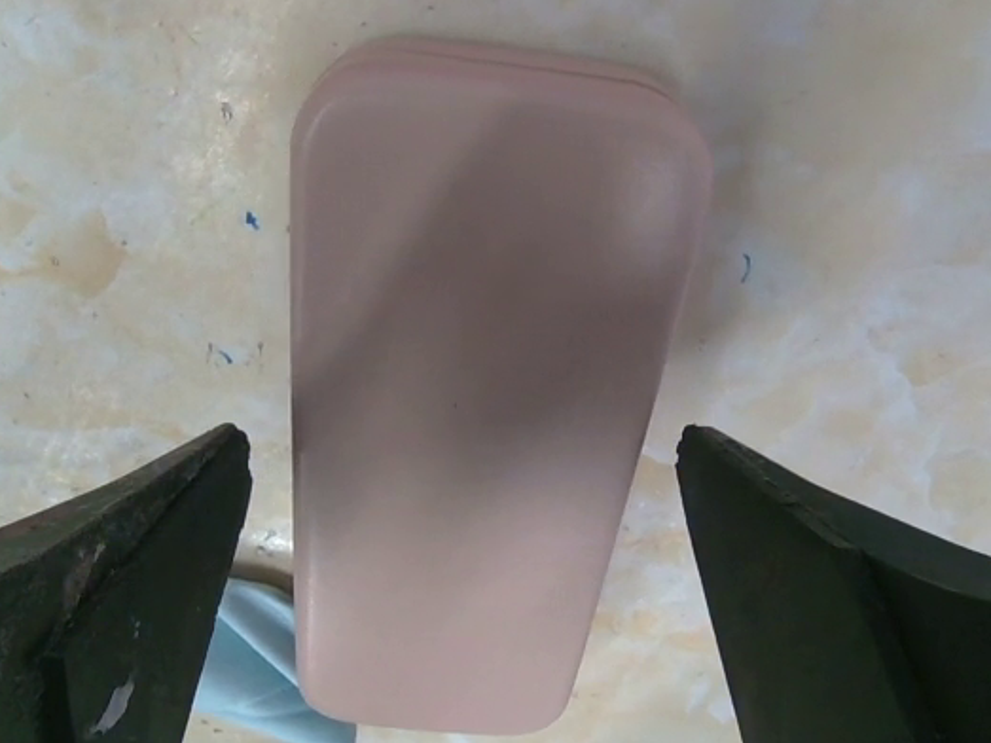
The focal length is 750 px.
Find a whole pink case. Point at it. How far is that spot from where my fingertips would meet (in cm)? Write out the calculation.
Where the fingertips would meet: pixel (468, 440), depth ≈ 14.9 cm
Whole pink case: pixel (501, 201), depth ≈ 12.1 cm
Ahead = object depth - fingertip depth = 12.1 - 14.9 = -2.8 cm
Right of the fingertips ≈ 0.6 cm
Down from the fingertips ≈ -4.3 cm
Distance = √(ahead² + right² + down²) = √((-2.8)² + 0.6² + (-4.3)²) = 5.2 cm
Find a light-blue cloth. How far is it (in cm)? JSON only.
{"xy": [249, 679], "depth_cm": 20.6}
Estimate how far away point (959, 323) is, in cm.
16.4
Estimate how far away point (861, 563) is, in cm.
8.2
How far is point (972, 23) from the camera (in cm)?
13.3
